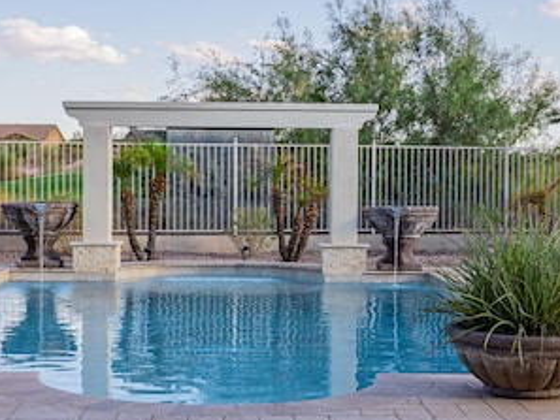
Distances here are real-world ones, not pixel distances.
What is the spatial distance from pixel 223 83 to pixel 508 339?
75.1 feet

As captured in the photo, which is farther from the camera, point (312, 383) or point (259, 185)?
point (259, 185)

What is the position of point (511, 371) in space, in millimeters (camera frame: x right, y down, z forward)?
(1328, 930, 6374)

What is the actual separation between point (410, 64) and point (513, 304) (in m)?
21.1

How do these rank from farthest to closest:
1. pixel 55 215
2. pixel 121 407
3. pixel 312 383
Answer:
pixel 55 215
pixel 312 383
pixel 121 407

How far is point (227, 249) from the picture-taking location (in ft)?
65.0

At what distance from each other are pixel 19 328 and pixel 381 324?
3625mm

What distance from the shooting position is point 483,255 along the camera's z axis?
6678mm

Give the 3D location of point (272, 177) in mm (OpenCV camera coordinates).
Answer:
(-133, -556, 19098)

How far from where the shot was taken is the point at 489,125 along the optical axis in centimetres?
2610

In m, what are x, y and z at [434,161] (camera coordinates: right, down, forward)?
(2.92, -0.93, 20.94)

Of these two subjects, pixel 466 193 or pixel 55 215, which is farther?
pixel 466 193

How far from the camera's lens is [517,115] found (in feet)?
87.8

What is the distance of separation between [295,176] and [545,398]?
12.0m

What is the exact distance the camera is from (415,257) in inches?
766

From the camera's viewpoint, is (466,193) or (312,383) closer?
(312,383)

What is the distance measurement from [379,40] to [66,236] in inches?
445

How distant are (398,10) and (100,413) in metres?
22.6

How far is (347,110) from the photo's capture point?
16.6 meters

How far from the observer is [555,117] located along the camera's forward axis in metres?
20.6

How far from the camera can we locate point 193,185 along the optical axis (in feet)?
66.3

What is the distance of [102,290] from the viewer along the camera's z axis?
47.1 feet

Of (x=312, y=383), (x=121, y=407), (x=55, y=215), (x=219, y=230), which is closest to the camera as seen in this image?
(x=121, y=407)
